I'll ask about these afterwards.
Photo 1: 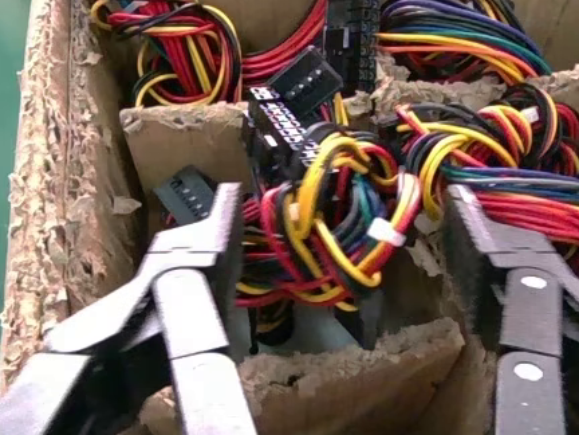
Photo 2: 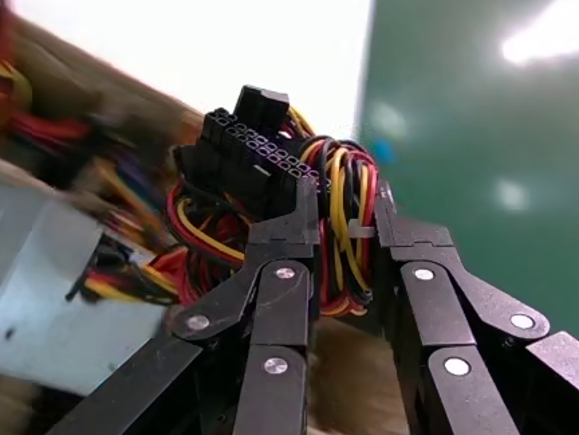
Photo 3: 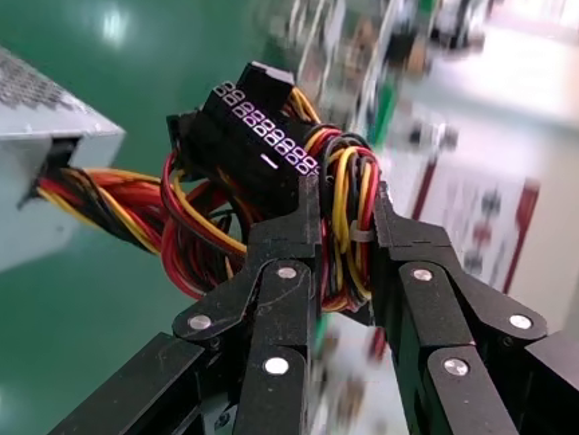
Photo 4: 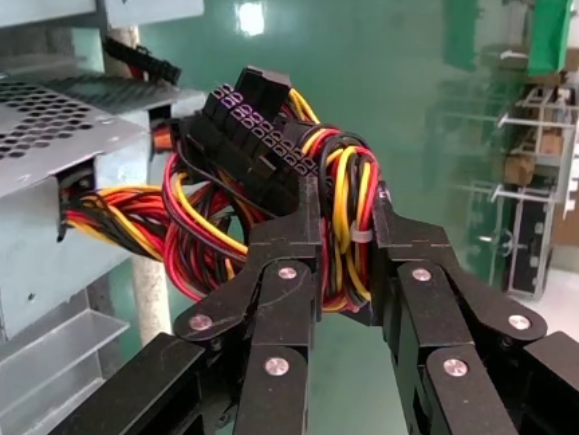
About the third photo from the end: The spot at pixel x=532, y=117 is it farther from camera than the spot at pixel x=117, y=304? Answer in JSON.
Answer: {"value": true}
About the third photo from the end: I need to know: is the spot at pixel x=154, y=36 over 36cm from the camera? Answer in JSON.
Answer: {"value": true}
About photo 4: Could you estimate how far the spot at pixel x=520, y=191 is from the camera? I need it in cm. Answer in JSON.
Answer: {"value_cm": 446.8}
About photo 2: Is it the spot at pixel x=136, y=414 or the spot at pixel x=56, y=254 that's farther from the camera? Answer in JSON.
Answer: {"value": "spot at pixel x=56, y=254"}
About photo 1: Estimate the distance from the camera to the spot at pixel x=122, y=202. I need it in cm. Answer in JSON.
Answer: {"value_cm": 20.8}
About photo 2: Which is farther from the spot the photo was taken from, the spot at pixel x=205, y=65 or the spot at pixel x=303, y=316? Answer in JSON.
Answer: {"value": "spot at pixel x=205, y=65"}
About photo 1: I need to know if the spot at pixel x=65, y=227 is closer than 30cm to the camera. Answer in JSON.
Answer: {"value": true}
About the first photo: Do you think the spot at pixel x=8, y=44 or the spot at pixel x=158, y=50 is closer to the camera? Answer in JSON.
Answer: {"value": "spot at pixel x=158, y=50"}
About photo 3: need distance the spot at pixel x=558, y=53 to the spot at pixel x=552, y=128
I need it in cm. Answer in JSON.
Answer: {"value_cm": 65.1}
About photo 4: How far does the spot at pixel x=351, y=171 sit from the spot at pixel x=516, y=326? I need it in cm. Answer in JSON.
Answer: {"value_cm": 7.0}
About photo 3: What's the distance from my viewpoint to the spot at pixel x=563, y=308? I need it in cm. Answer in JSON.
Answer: {"value_cm": 512.7}
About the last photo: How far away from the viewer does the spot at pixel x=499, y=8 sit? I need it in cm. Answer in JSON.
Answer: {"value_cm": 380.5}
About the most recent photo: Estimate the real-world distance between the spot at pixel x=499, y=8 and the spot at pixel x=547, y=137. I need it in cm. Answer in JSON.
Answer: {"value_cm": 101.5}
